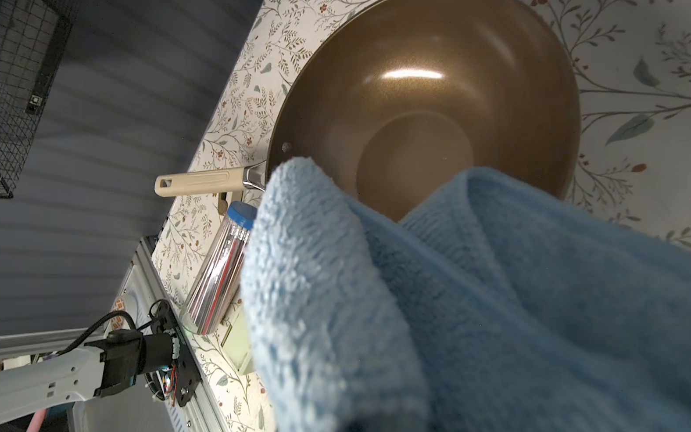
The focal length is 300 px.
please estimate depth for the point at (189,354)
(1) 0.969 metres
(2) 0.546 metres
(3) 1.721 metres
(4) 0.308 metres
2
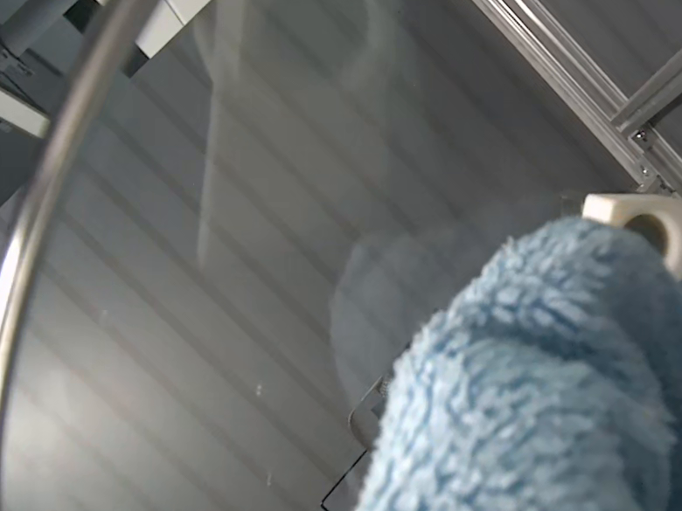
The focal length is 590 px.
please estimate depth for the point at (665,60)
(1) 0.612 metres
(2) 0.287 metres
1
